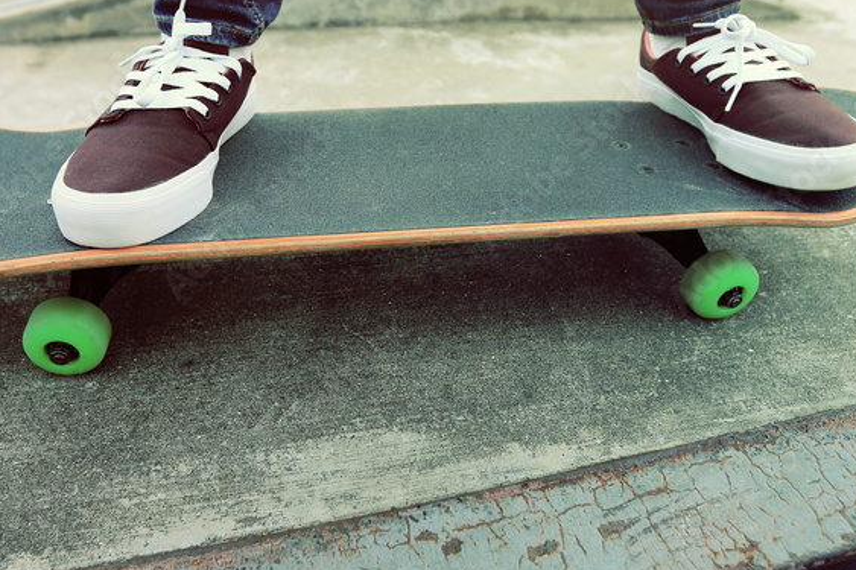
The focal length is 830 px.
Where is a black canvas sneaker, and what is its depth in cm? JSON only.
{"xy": [157, 142], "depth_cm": 52.5}
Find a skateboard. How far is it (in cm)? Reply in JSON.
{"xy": [292, 199], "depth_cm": 55.4}
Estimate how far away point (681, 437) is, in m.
0.510
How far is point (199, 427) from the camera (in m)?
0.500
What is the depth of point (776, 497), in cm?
48.6
